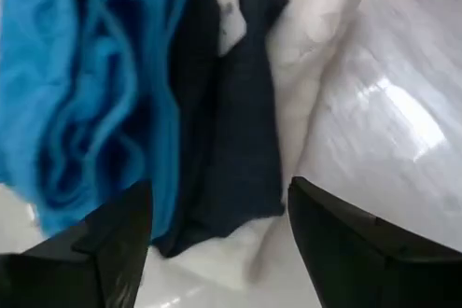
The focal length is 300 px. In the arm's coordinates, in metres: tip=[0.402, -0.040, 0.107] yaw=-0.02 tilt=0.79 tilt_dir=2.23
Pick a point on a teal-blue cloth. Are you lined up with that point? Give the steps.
Teal-blue cloth: pixel (80, 130)
Going straight down, the gripper lands at: (263, 197)
Gap right in the image ≈ -0.073 m
Gap up in the image ≈ 0.032 m
Image right, in the arm's axes = (cos(yaw), sin(yaw)) = (cos(-0.02), sin(-0.02)) = (1.000, -0.020)
Image up, in the arm's axes = (-sin(yaw), cos(yaw)) = (0.020, 1.000)
Move = gap right × image right + gap up × image up = -0.073 × (1.000, -0.020) + 0.032 × (0.020, 1.000) = (-0.072, 0.033) m
Goal = tip + move = (0.402, -0.040) + (-0.072, 0.033) = (0.330, -0.007) m
Distance to move = √((-0.072)² + 0.033²) = 0.079 m
Lined up (within 0.02 m)? 0.079 ≥ 0.02, so no
